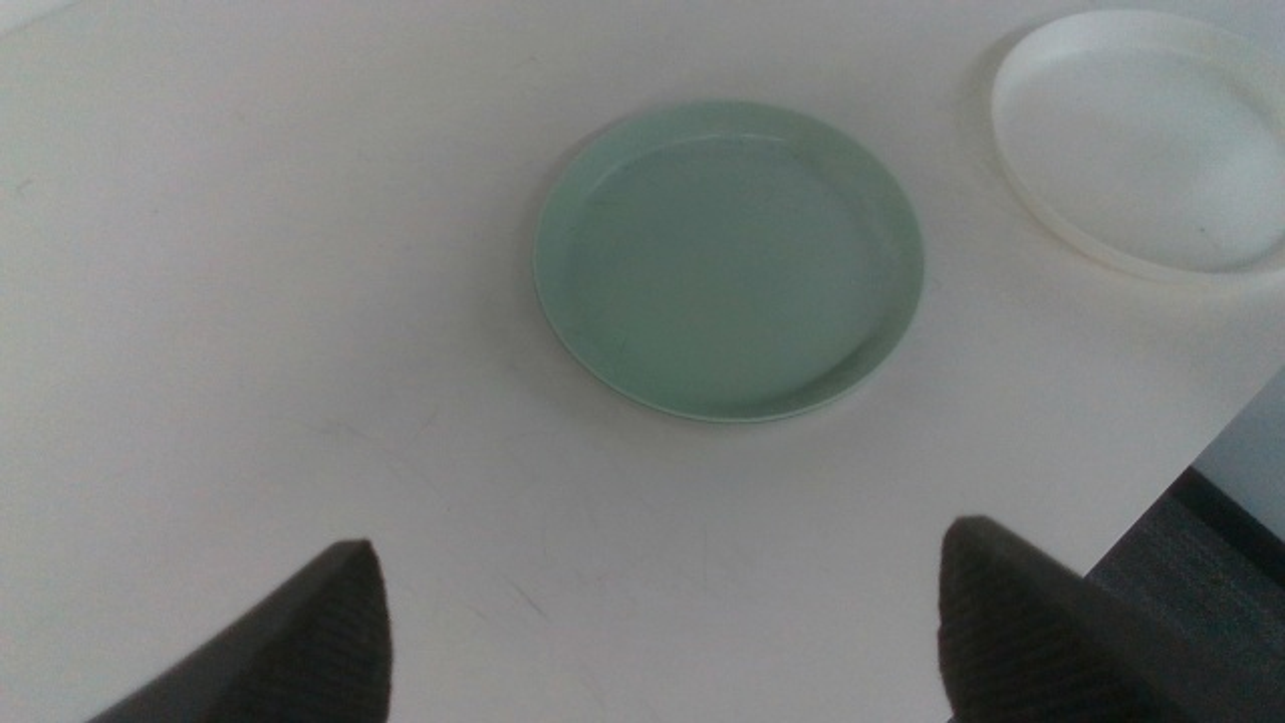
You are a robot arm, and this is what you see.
Operator: please estimate depth for the shallow mint green bowl
Robot: 46.3 centimeters.
Operator: I need the width of the shallow mint green bowl.
Robot: 19.2 centimeters.
